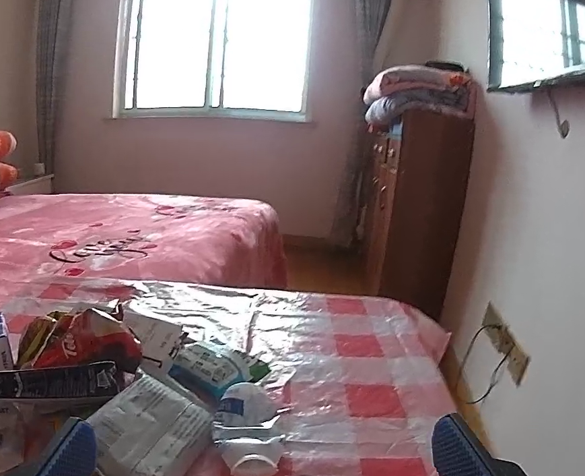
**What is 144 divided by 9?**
16

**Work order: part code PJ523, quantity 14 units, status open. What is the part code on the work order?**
PJ523

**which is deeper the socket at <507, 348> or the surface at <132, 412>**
socket at <507, 348>

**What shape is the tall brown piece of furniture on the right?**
It is a tall, upright rectangular box shape.

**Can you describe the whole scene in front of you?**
I see a bedroom-like room with a table in the foreground, covered in a red and white checked cloth and cluttered with packets and other small items. Behind it is a wide surface draped in a pinkish-red patterned cover, below a bright window. A tall brown wooden cabinet with folded bedding on top stands to the right.

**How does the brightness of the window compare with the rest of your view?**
The window is overexposed and much brighter than the rest of the room.

